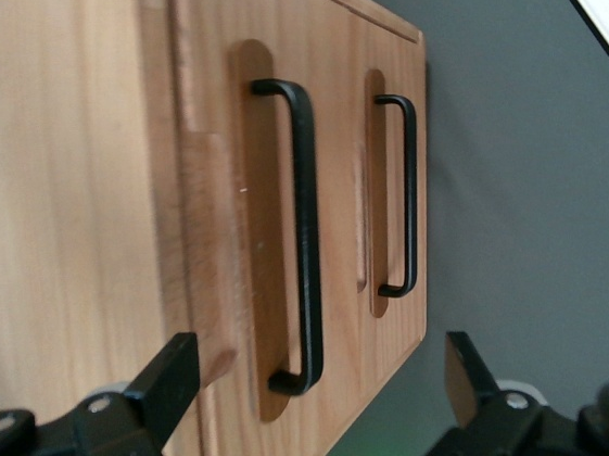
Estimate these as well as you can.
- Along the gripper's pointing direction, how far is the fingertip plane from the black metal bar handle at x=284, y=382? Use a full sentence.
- In the pointing direction, the distance still to close between the jaws and the black metal bar handle at x=284, y=382 is 6.4 cm.
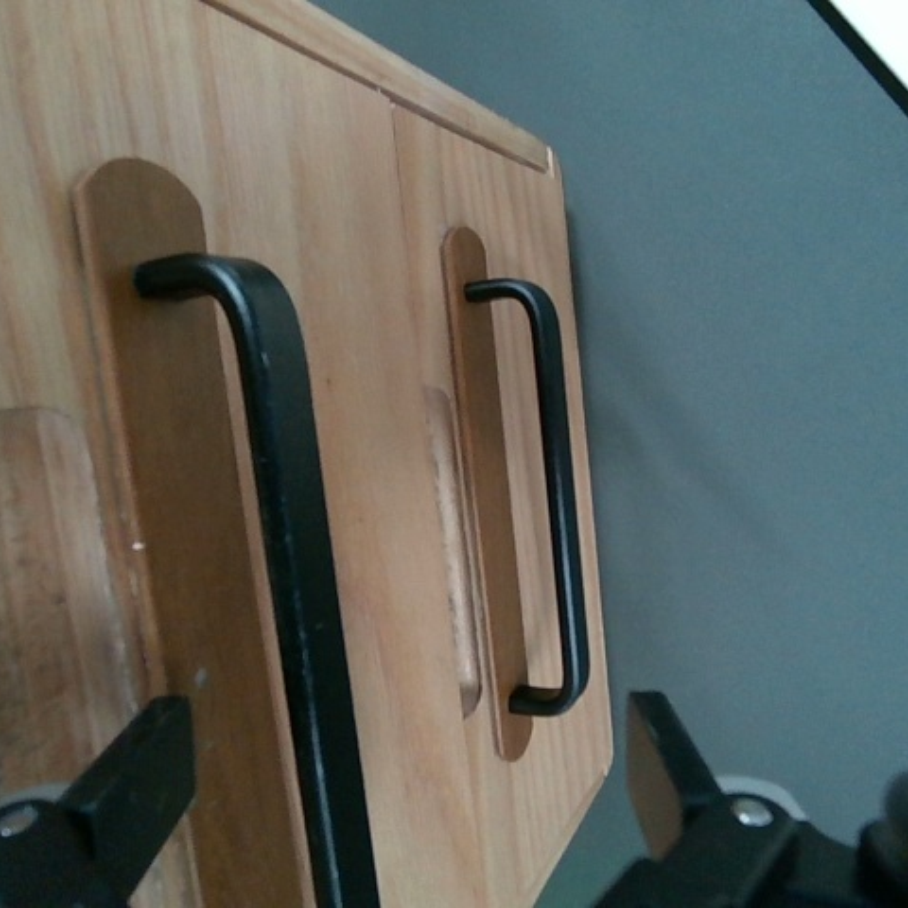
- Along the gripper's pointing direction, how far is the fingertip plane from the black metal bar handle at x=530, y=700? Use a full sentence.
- In the pointing direction, the distance still to close between the jaws and the black metal bar handle at x=530, y=700 is 12.5 cm.
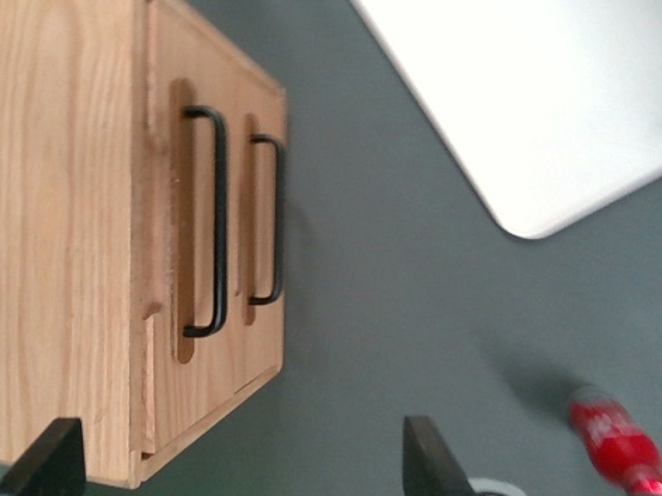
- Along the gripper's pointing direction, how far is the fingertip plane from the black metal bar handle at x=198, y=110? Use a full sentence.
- In the pointing direction, the distance still to close between the jaws and the black metal bar handle at x=198, y=110 is 25.1 cm.
